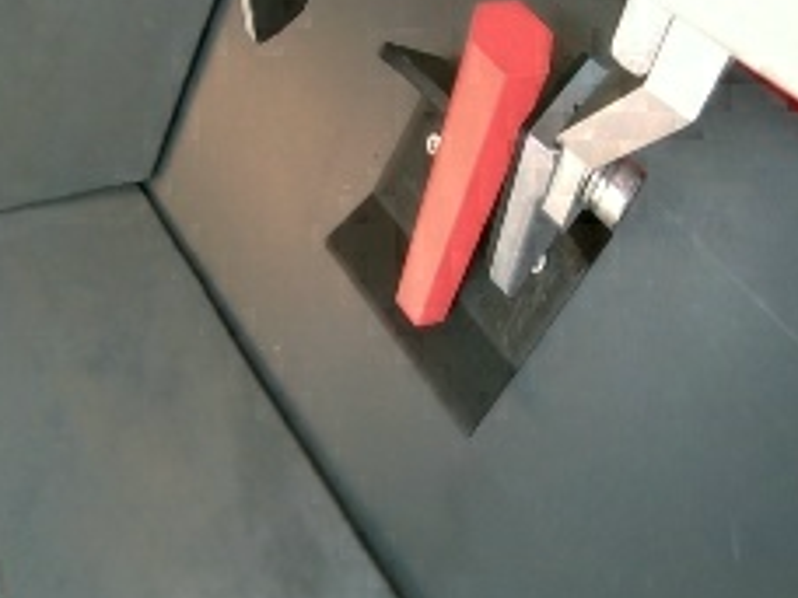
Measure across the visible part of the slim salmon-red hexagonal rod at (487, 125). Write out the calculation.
Actual size: about 15.1 cm
Edge pixels: (433, 325), (521, 4)
Size in pixels = sqrt((521 - 433)^2 + (325 - 4)^2) = 333 px
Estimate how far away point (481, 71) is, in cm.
19.5
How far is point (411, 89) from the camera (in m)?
0.34
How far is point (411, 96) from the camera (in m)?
0.34
